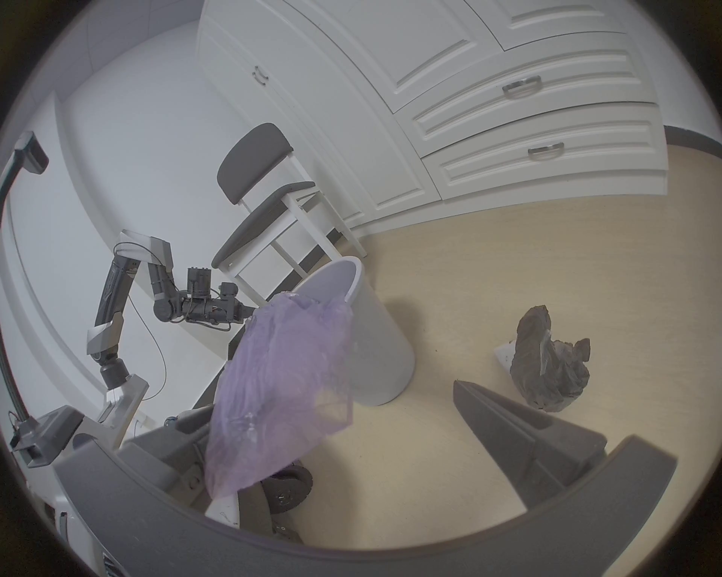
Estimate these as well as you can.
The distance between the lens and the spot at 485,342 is 32.0 cm.
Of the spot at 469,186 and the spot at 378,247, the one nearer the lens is the spot at 469,186.
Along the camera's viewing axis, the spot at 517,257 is 39.4 cm out.
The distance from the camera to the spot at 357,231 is 121.3 cm.
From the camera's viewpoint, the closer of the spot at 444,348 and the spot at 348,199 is the spot at 444,348.
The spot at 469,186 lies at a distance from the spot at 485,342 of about 54.3 cm.
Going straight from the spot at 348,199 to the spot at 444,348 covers 91.5 cm.
